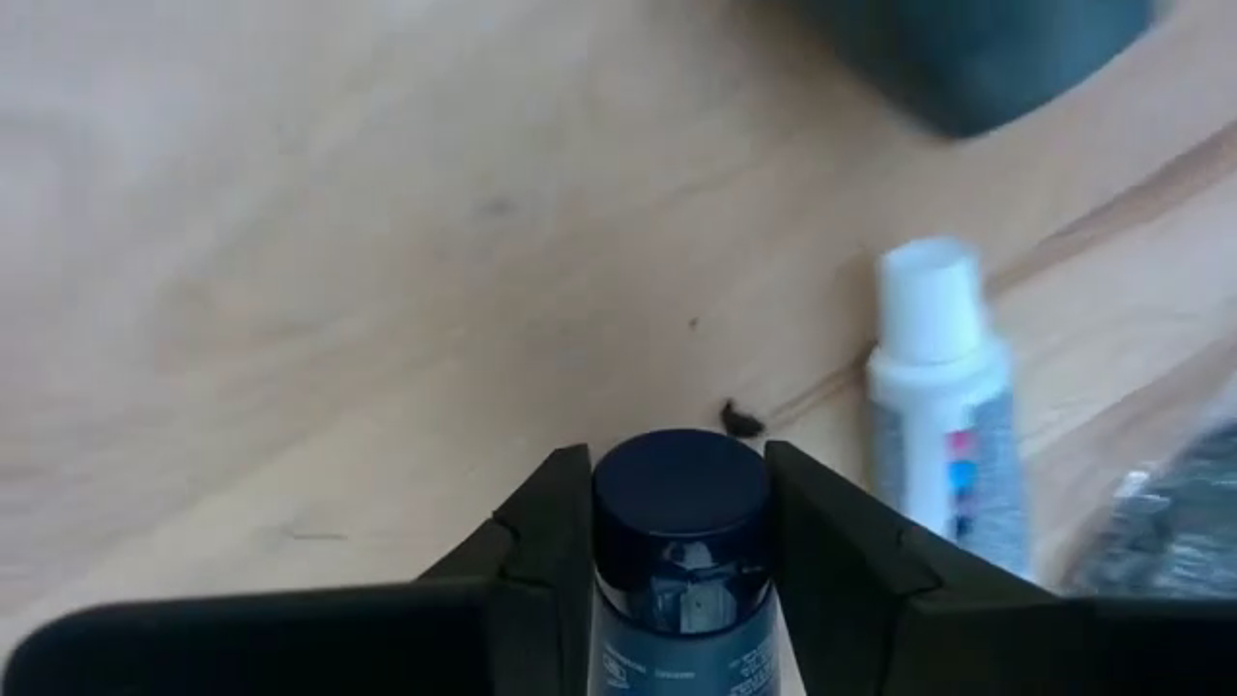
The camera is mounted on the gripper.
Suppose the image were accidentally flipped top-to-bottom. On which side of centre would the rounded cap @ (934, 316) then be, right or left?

right

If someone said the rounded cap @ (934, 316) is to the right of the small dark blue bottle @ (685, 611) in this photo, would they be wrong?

no

